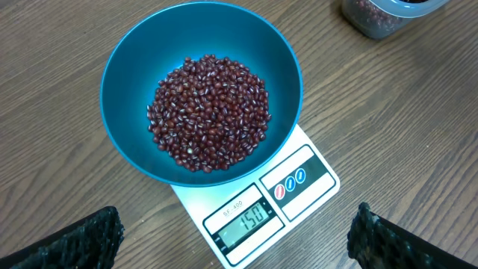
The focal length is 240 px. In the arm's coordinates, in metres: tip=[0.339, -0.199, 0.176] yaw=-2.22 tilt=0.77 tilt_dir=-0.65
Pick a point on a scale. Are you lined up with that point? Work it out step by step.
Scale: at (246, 211)
Going straight down, the gripper lands at: (237, 216)
Offset right in the picture ~ 0.010 m
Offset up in the picture ~ 0.005 m
Picture right, in the arm's axes = (cos(yaw), sin(yaw)) = (cos(-2.22), sin(-2.22)) = (-0.605, -0.797)
Picture up, in the arm's axes = (-sin(yaw), cos(yaw)) = (0.797, -0.605)
Move = offset right * picture right + offset up * picture up = 0.010 * (-0.605, -0.797) + 0.005 * (0.797, -0.605) = (-0.002, -0.011) m
New position = tip + move = (0.339, -0.199) + (-0.002, -0.011) = (0.337, -0.210) m
Length of the move = sqrt((-0.002)**2 + (-0.011)**2) = 0.011 m
Lined up (within 0.02 m)? 0.011 < 0.02, so yes
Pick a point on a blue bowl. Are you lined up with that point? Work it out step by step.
Blue bowl: at (195, 29)
Going straight down, the gripper lands at: (237, 216)
Offset right in the picture ~ -0.044 m
Offset up in the picture ~ 0.181 m
Picture right, in the arm's axes = (cos(yaw), sin(yaw)) = (cos(-2.22), sin(-2.22)) = (-0.605, -0.797)
Picture up, in the arm's axes = (-sin(yaw), cos(yaw)) = (0.797, -0.605)
Move = offset right * picture right + offset up * picture up = -0.044 * (-0.605, -0.797) + 0.181 * (0.797, -0.605) = (0.171, -0.074) m
New position = tip + move = (0.339, -0.199) + (0.171, -0.074) = (0.510, -0.273) m
Length of the move = sqrt(0.171**2 + (-0.074)**2) = 0.186 m
Lined up (within 0.02 m)? 0.186 >= 0.02, so no
